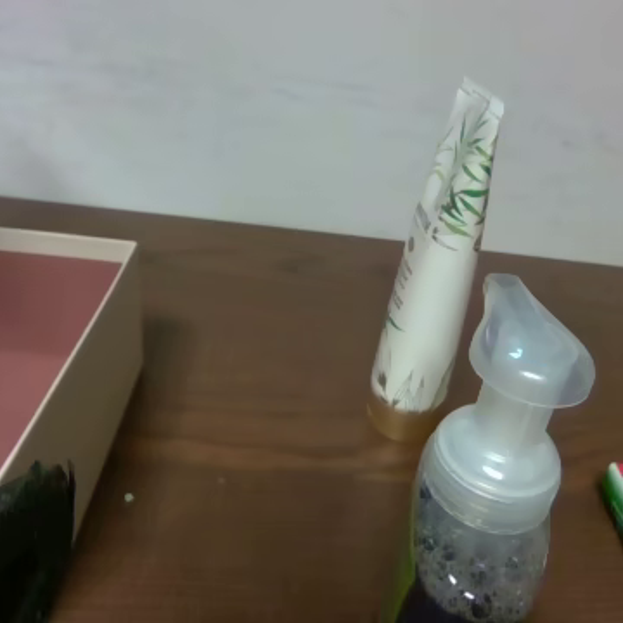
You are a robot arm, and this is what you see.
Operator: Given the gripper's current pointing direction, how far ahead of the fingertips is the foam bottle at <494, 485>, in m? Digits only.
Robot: 0.057
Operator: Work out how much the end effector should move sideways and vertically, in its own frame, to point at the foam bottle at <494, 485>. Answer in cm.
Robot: 4.3 to the right and 4.5 down
